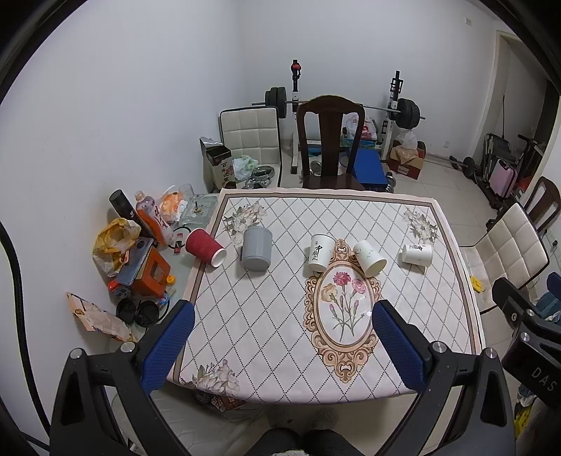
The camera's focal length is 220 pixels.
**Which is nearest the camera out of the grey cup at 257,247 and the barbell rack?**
the grey cup

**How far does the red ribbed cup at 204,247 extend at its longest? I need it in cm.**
12.7 centimetres

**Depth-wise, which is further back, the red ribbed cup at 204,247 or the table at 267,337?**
the red ribbed cup

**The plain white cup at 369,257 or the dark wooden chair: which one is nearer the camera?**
the plain white cup

